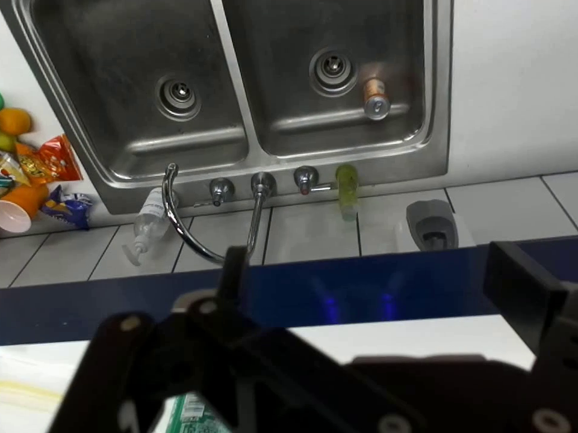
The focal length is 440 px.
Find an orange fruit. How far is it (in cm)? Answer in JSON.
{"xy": [14, 121], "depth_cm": 96.7}
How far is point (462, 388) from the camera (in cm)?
8.9
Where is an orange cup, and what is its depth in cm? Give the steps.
Pixel: (14, 209)
Edge pixels: (3, 228), (27, 185)
Apparent size = sqrt((27 - 3)^2 + (228 - 185)^2) = 49 px
True size ≈ 11.3 cm
Depth = focal length * true size / apparent size = 440 * 11.3 / 49 = 101.5 cm
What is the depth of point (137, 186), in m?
1.044
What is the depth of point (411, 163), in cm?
96.5
